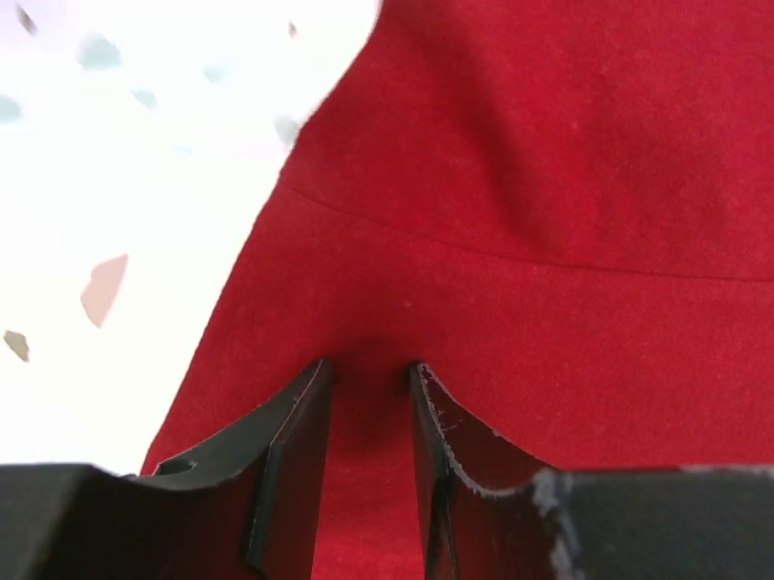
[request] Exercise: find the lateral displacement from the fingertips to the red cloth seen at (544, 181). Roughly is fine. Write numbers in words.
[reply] right by two inches
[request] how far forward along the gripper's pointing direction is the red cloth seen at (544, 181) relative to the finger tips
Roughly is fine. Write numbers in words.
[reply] one inch
